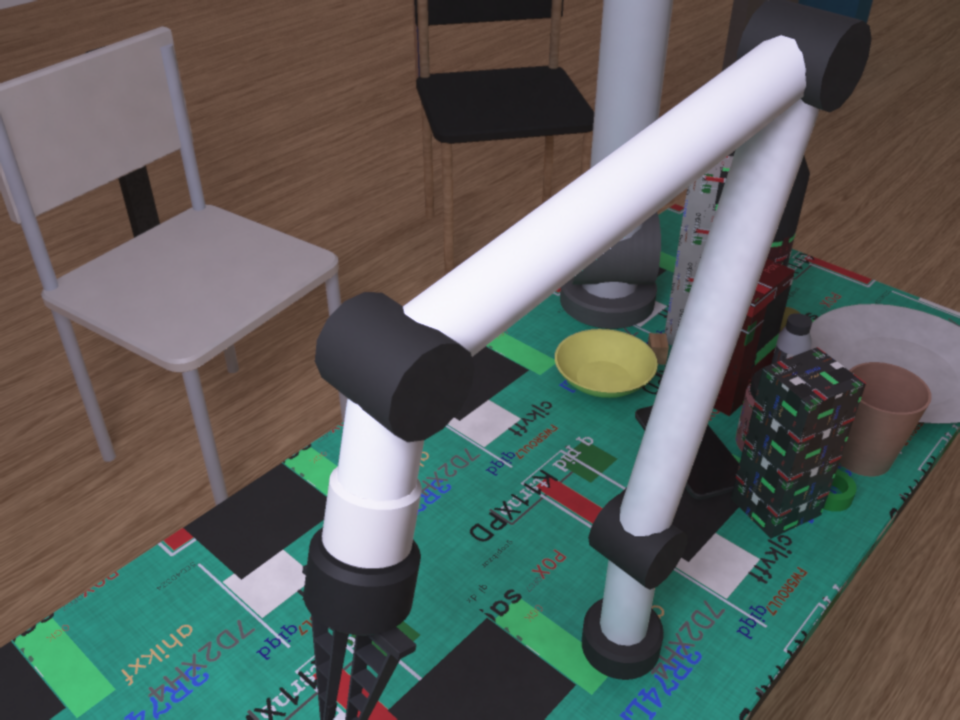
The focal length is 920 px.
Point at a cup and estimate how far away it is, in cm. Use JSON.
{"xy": [882, 427], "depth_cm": 101.1}
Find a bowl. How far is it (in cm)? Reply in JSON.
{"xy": [605, 362], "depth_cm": 122.9}
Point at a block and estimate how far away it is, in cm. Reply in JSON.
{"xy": [659, 346], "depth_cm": 121.7}
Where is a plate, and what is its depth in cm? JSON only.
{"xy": [898, 345], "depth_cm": 126.0}
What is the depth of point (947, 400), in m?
1.169
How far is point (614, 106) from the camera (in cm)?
112.8
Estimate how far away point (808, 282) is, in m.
1.389
